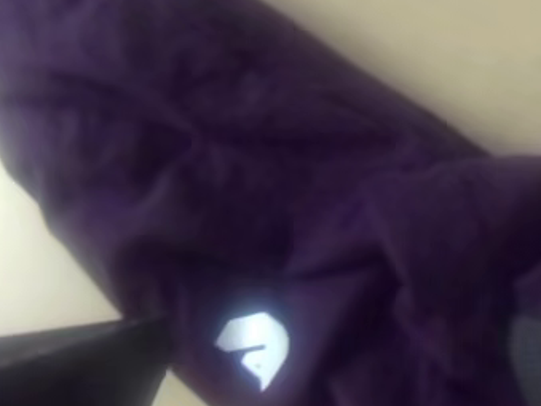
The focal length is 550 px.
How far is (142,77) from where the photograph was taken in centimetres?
26.0

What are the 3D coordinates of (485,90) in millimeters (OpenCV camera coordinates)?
(113, -60, 270)

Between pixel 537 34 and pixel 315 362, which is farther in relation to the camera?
pixel 537 34

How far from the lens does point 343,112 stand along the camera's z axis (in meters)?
0.260

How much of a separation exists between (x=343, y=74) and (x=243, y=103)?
2.13 inches

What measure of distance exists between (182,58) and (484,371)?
19.8cm

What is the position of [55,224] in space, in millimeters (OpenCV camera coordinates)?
(-112, 11, 268)

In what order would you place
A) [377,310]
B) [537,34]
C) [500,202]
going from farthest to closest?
[537,34] > [377,310] > [500,202]

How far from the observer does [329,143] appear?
0.253 m

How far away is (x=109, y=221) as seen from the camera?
0.823 ft

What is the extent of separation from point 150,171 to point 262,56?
80 millimetres

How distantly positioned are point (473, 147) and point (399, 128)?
0.039 metres

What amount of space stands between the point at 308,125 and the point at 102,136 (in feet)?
0.328

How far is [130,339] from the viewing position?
0.092 m

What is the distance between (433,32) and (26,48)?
8.83 inches

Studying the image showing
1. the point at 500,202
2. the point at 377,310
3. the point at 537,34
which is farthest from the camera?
the point at 537,34

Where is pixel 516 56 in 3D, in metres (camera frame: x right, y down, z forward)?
(0.132, -0.080, 0.270)

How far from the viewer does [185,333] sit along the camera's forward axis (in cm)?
25.0

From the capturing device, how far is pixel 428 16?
0.282 meters

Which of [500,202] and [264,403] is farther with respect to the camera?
[264,403]

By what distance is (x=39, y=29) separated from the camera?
0.273 meters

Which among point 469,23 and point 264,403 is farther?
point 469,23

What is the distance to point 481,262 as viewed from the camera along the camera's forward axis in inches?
7.57
